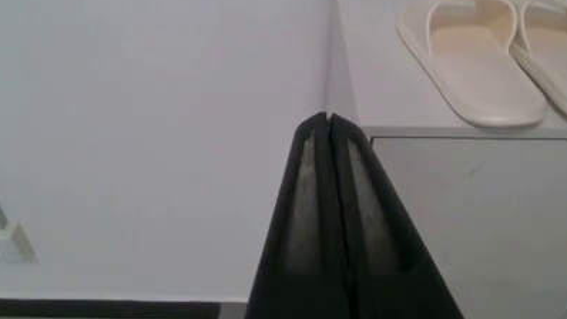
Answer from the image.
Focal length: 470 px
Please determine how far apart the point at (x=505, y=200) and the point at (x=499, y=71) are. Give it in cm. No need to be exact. Approx. 10 centimeters
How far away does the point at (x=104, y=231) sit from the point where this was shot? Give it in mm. Approx. 795 millimeters
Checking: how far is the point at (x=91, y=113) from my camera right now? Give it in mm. Approx. 636 millimeters
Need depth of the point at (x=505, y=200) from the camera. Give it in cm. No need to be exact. Approx. 36 centimeters
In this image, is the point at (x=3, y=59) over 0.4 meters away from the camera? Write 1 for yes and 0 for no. 1
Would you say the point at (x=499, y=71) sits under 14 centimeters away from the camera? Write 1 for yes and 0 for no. 0
